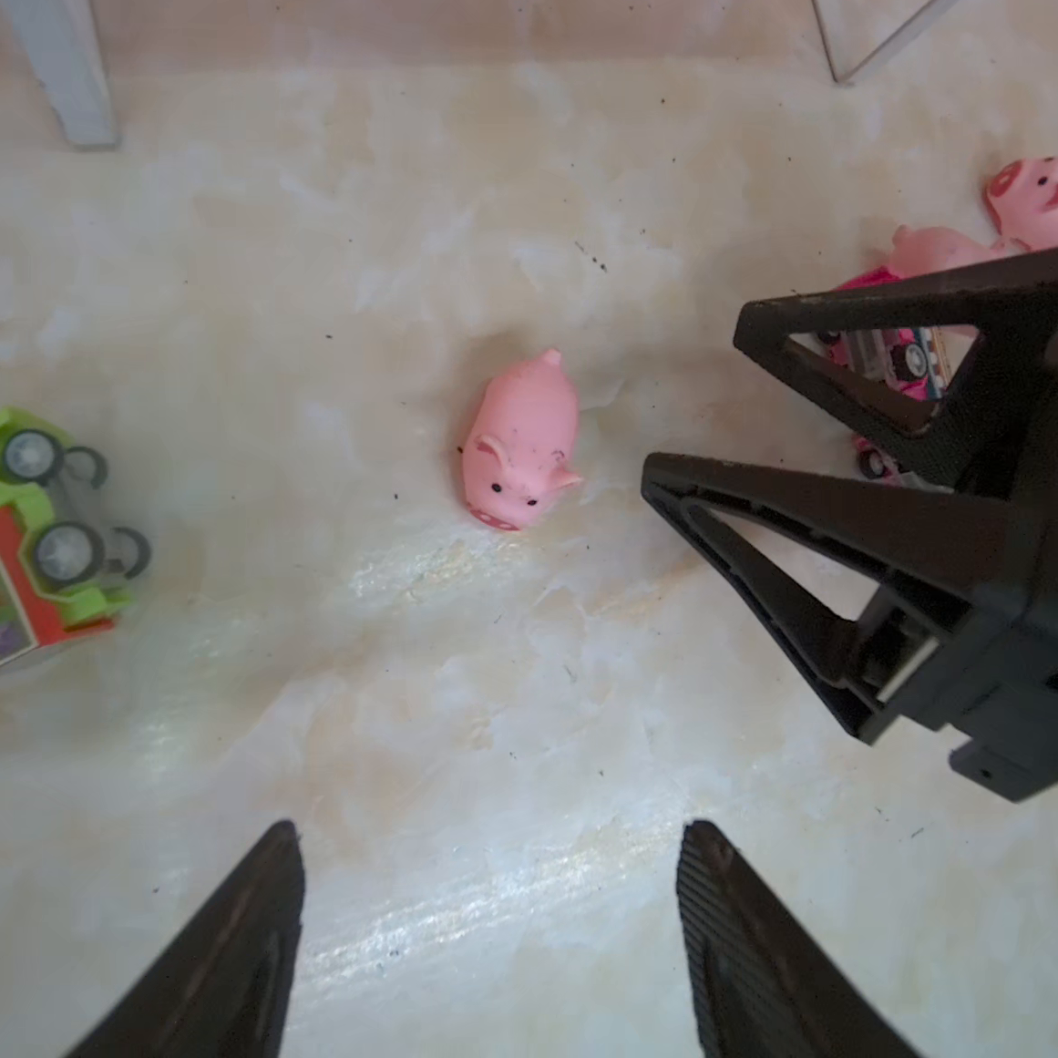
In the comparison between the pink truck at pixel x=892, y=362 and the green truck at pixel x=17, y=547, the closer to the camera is the green truck.
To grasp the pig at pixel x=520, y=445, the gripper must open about 3 centimeters.
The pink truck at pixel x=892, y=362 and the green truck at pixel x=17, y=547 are 27 centimeters apart.
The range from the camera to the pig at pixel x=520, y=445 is 17 centimeters.
